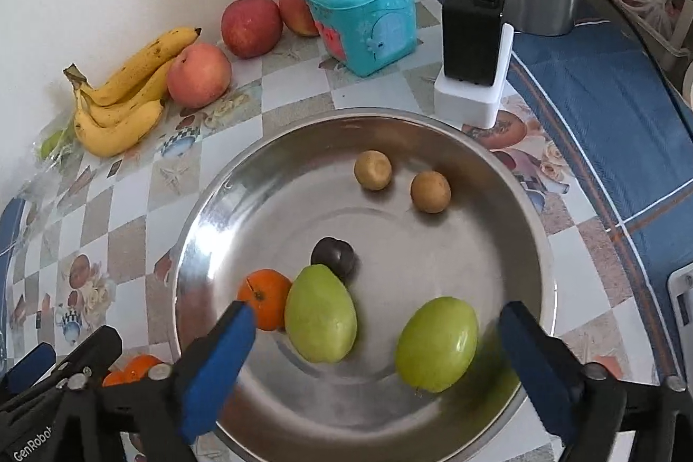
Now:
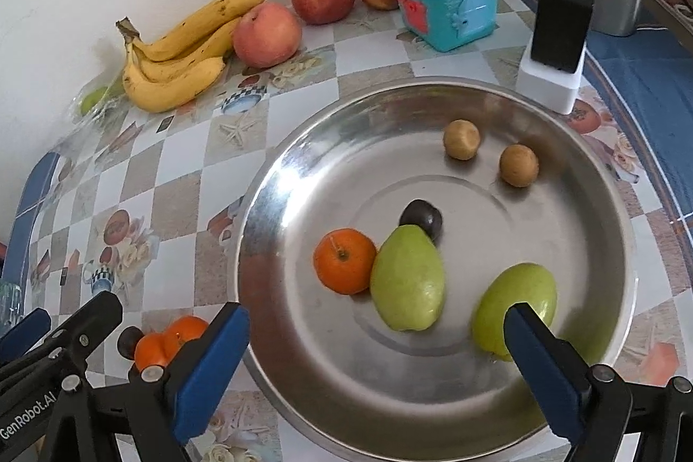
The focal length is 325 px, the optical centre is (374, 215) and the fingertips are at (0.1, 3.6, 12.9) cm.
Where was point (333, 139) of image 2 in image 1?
[253, 180]
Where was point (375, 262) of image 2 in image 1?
[286, 301]
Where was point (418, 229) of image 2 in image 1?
[323, 267]
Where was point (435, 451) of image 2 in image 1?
out of view
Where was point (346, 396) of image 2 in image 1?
[280, 423]
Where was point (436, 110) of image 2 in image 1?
[347, 142]
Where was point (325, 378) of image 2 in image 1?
[260, 407]
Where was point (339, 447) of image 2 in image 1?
out of view
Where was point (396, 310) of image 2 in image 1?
[308, 345]
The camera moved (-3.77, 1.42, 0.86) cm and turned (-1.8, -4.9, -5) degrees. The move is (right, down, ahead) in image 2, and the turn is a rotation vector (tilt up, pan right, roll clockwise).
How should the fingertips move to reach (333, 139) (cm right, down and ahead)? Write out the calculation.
Match in image 1: (253, 180)
Lens distortion: too large to triangulate
Estimated depth ≈ 22.0 cm
Right of the camera ≈ -2.9 cm
Down from the camera ≈ -5.3 cm
Offset = (right, down, depth) - fingertips = (-2.9, -5.3, 22.0) - (0.1, 3.6, 12.9) = (-3.0, -8.9, 9.1) cm
Between the fingers? no
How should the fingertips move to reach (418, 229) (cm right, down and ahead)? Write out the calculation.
Match in image 1: (323, 267)
Lens distortion: small
Corrected for the turn = (323, 267) rotated by (1.8, 4.9, 5) degrees = (347, 253)
Shift in x = 347 - 418 = -71 px
Pixels from centre = 347 - 374 = -27 px
Depth = (focal length · move right - pixels from centre · move ahead) / shift = (325 · (-3.77) - (-27) · 0.86) / (-71) = (-1225.25 - (-23.22)) / (-71) = -1202.03 / (-71) = 16.9 cm
Right of the camera = (x - centre x) · depth / focal length = (418 - 374) · 16.9 / 325 = 2.3 cm
Down from the camera = (y - centre y) · depth / focal length = (229 - 215) · 16.9 / 325 = 0.7 cm
Offset = (right, down, depth) - fingertips = (2.3, 0.7, 16.9) - (0.1, 3.6, 12.9) = (2.2, -2.9, 4.0) cm
Between the fingers? no
